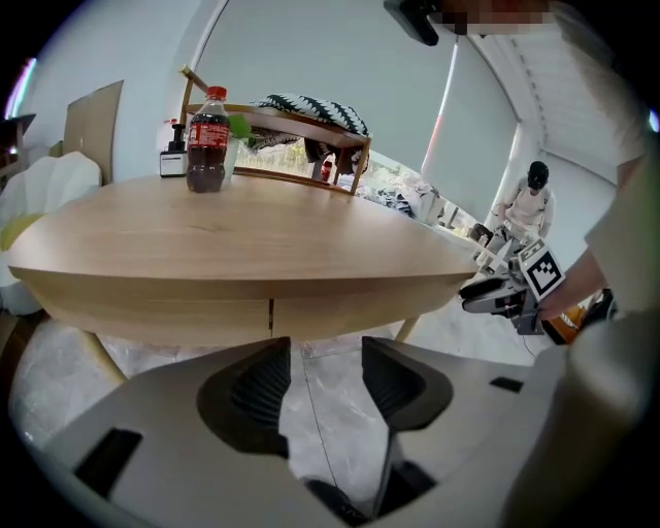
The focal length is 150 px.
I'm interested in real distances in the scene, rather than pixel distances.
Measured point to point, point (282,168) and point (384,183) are 855 millimetres apart.
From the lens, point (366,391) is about 413 millimetres away.
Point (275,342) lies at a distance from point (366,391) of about 507 millimetres.
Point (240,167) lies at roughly 631 millimetres from the camera.
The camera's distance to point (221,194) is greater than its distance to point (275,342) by 114 millimetres.
